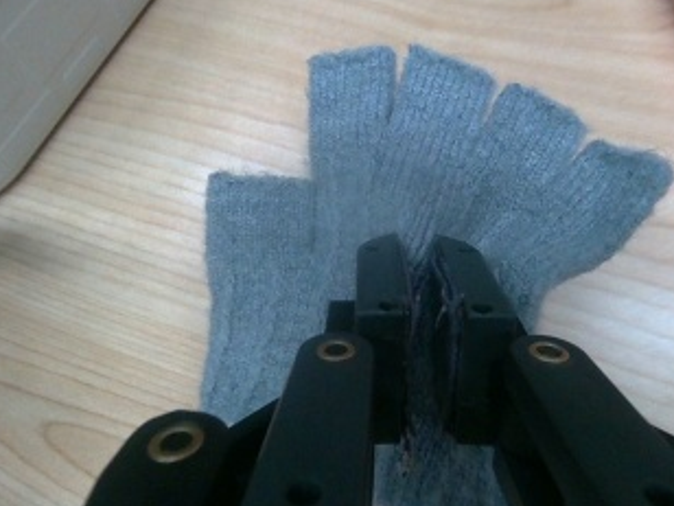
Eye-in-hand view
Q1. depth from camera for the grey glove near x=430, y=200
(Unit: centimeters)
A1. 12.5 centimeters

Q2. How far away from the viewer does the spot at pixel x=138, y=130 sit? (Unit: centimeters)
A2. 19.7 centimeters

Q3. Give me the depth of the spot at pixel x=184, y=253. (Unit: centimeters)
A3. 17.0 centimeters

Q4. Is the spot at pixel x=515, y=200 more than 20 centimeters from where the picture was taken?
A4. no

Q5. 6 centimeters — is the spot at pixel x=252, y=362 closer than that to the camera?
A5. no

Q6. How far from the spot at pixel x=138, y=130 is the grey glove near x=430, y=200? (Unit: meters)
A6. 0.131 meters

